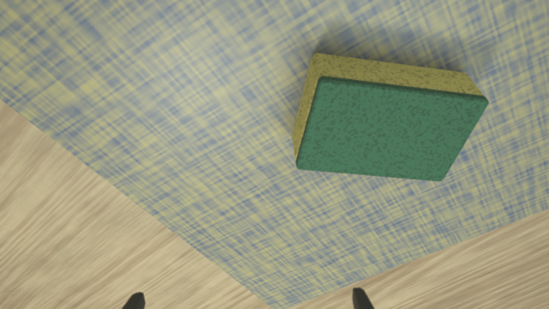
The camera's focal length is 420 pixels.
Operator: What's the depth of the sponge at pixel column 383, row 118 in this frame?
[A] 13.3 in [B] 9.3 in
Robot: B
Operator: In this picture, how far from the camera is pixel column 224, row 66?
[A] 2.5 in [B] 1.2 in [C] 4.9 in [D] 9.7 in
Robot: D
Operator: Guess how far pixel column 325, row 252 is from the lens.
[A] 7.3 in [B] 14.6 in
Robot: B
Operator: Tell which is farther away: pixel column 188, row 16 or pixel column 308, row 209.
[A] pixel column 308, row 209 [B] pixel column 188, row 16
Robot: A
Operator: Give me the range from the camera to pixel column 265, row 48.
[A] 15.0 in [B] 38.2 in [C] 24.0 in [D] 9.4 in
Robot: D
